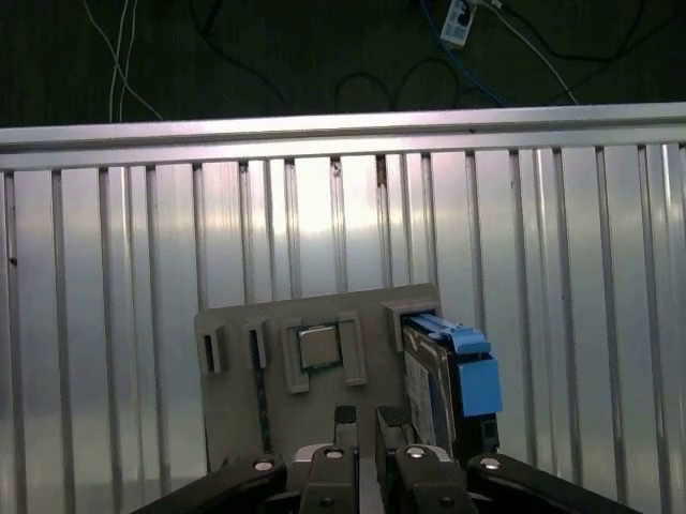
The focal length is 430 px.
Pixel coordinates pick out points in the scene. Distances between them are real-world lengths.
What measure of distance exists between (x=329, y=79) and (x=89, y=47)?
69.1 centimetres

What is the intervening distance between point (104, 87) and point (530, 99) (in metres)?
1.23

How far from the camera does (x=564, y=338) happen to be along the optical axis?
1.235ft

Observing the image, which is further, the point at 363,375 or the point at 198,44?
the point at 198,44

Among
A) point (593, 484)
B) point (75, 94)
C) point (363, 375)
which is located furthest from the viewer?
point (75, 94)

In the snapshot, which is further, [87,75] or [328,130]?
[87,75]

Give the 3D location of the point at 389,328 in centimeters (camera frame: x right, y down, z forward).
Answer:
(4.0, 5.4, 34.8)

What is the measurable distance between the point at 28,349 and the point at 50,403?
0.05 metres

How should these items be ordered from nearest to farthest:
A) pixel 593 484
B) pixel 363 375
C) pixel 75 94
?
pixel 363 375
pixel 593 484
pixel 75 94

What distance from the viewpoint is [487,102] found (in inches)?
48.89

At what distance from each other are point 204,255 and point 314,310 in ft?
0.35

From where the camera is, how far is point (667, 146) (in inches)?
15.09

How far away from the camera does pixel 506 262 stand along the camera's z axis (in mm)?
376

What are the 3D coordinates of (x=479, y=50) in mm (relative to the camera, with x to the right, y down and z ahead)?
(410, -622, 1242)

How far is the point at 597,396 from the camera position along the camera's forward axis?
1.230 ft

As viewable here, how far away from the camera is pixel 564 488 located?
0.10m

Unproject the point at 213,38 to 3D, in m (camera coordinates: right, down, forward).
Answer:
(-0.360, -0.637, 1.198)

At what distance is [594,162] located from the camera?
38.1 cm

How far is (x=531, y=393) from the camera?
376 millimetres

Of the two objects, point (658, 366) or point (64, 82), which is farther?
point (64, 82)

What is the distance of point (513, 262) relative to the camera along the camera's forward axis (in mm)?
376

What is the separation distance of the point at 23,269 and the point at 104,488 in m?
0.20

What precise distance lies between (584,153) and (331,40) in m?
1.02
